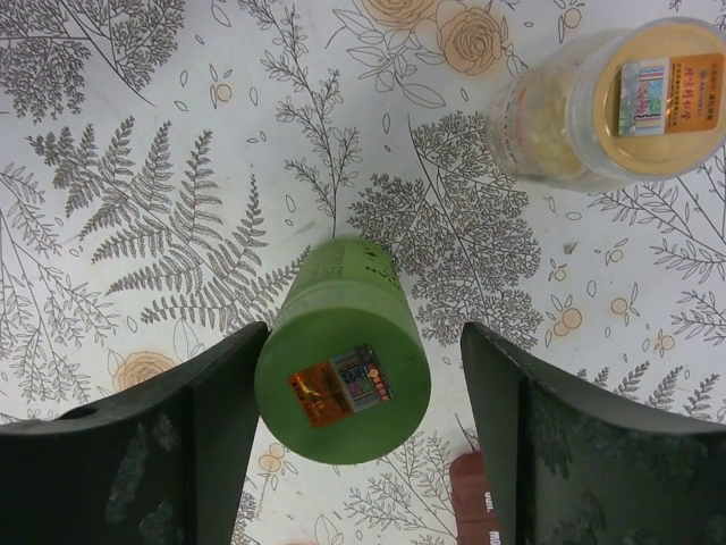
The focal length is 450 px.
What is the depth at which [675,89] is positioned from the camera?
0.362ft

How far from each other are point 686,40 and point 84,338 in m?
0.282

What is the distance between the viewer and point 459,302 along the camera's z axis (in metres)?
0.227

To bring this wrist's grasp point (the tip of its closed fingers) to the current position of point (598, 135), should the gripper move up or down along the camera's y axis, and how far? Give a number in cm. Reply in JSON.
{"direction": "up", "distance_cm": 5.6}

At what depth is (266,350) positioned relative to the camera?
11.8 cm

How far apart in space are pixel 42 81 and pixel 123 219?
0.234ft

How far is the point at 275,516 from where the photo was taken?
0.265 meters

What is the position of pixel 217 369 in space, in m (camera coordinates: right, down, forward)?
(-0.034, 0.021, 0.101)

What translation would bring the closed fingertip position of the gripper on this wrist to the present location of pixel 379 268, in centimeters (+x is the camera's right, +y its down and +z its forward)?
(0.6, -2.3, 2.1)

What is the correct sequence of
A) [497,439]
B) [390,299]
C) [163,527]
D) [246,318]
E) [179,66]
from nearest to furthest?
[163,527] → [497,439] → [390,299] → [179,66] → [246,318]

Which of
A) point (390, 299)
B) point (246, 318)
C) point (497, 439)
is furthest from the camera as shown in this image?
point (246, 318)

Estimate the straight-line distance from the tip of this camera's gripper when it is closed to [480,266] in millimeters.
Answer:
96

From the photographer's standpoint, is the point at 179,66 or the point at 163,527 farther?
the point at 179,66

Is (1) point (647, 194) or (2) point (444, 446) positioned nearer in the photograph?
(1) point (647, 194)

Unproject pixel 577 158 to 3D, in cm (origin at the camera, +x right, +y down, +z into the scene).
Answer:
(6.1, -3.4, 12.7)

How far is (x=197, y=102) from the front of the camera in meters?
0.206

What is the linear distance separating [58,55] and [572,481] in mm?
258

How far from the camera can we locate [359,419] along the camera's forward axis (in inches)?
4.90

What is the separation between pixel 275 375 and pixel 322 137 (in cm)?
12.7

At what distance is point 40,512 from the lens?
5.1 cm

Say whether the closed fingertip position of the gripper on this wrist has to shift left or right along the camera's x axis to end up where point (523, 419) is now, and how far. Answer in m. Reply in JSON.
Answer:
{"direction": "right", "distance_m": 0.033}

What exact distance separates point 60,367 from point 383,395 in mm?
214

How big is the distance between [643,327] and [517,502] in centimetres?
17.5

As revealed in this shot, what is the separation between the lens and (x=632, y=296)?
22.3cm

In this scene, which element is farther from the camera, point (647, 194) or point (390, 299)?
point (647, 194)

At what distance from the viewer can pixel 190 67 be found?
0.202 metres

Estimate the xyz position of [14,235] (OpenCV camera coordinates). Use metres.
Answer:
(-0.182, -0.021, 0.226)
